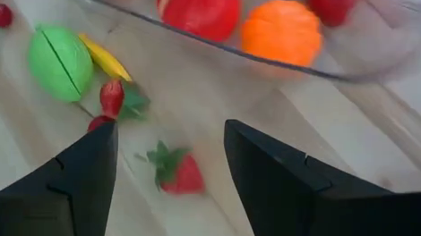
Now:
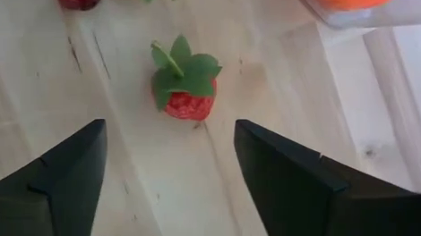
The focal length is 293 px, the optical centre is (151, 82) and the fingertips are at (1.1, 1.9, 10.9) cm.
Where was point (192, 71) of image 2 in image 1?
[170, 164]
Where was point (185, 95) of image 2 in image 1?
[169, 181]
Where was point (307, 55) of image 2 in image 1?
[281, 117]
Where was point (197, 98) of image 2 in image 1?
[178, 181]
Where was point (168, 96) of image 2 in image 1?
[160, 183]
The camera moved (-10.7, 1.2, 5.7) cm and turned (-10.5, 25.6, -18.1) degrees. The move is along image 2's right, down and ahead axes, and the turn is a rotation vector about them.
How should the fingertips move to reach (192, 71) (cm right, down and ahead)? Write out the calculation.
In image 1: (170, 164)
Lens distortion: small
Corrected for the turn = (170, 164) rotated by (10.5, -25.6, 18.1) degrees = (17, 93)
Parallax in x = 17 − 192 = -175 px
Pixels from centre = 17 − 151 = -134 px
Depth = (focal length × move right − pixels from centre × move ahead) ÷ parallax = (293 × (-10.7) − (-134) × 5.7) ÷ (-175) = (-3135.1 − (-763.8)) ÷ (-175) = -2371.3 ÷ (-175) = 13.6 cm
Right of the camera = (x − centre x) × depth ÷ focal length = (192 − 151) × 13.6 ÷ 293 = 1.9 cm
Down from the camera = (y − centre y) × depth ÷ focal length = (71 − 82) × 13.6 ÷ 293 = -0.5 cm
Offset = (right, down, depth) − fingertips = (1.9, -0.5, 13.6) − (1.1, 1.9, 10.9) = (0.8, -2.4, 2.7) cm
Would the fingertips close on that exact spot? no
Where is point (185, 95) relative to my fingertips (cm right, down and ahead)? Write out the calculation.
In image 1: (169, 181)
Lens distortion: small
Corrected for the turn = (169, 181) rotated by (10.5, -25.6, 18.1) degrees = (10, 110)
Parallax in x = 10 − 185 = -175 px
Pixels from centre = 10 − 151 = -141 px
Depth = (focal length × move right − pixels from centre × move ahead) ÷ parallax = (293 × (-10.7) − (-141) × 5.7) ÷ (-175) = (-3135.1 − (-803.7)) ÷ (-175) = -2331.4 ÷ (-175) = 13.3 cm
Right of the camera = (x − centre x) × depth ÷ focal length = (185 − 151) × 13.3 ÷ 293 = 1.5 cm
Down from the camera = (y − centre y) × depth ÷ focal length = (95 − 82) × 13.3 ÷ 293 = 0.6 cm
Offset = (right, down, depth) − fingertips = (1.5, 0.6, 13.3) − (1.1, 1.9, 10.9) = (0.4, -1.3, 2.4) cm
Would the fingertips close on that exact spot? no
